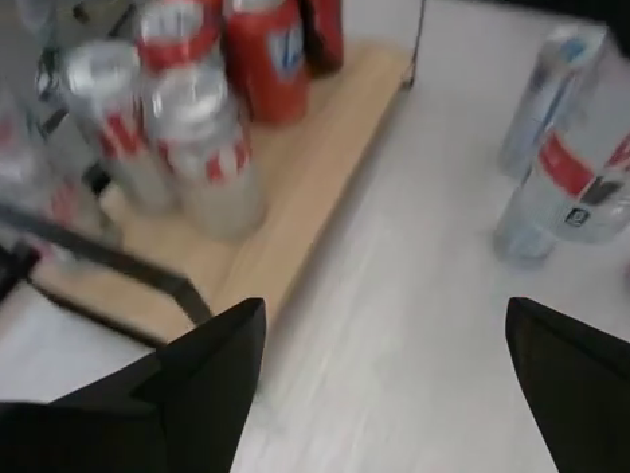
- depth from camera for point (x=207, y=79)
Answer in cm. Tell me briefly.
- Looking through the camera, point (x=207, y=79) is about 28.4 cm away.
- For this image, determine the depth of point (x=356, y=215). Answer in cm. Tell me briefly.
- The distance from the camera to point (x=356, y=215) is 42.5 cm.
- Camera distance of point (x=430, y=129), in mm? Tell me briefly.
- From the lens, point (x=430, y=129) is about 485 mm away.
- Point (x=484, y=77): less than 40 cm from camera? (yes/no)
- no
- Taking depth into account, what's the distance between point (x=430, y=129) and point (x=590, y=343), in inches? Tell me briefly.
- The distance from point (x=430, y=129) to point (x=590, y=343) is 17.4 in.
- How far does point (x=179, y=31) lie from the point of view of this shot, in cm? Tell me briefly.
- Seen from the camera, point (x=179, y=31) lies at a depth of 32.3 cm.
